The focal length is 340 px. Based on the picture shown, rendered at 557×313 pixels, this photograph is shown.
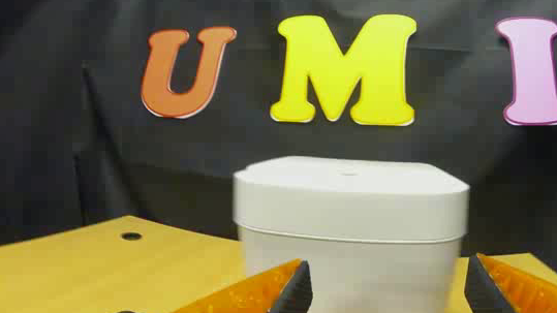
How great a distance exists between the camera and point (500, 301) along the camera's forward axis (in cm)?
9.0

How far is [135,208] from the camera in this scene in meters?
0.920

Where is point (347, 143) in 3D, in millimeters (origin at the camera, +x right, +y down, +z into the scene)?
(157, -34, 736)

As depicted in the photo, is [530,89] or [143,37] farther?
[143,37]

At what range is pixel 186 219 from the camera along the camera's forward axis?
0.867 meters

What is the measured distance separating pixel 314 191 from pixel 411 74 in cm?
56.5

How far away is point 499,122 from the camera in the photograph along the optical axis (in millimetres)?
586

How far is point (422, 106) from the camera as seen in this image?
0.670m

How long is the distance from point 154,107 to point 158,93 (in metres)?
0.047

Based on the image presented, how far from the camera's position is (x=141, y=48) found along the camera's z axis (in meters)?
0.926

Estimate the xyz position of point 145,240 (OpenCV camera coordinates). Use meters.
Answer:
(-0.352, 0.237, 0.765)

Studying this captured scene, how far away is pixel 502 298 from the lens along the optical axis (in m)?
0.091

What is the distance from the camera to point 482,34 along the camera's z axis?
1.956 ft

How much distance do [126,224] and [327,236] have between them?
806mm

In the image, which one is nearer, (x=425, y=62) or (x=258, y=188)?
(x=258, y=188)

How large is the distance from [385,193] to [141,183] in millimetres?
841

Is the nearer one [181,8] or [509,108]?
[509,108]

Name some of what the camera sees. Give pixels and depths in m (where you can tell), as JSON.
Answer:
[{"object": "pale wooden desktop", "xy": [54, 283]}, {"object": "white garbage bin", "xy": [351, 268], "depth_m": 0.231}]
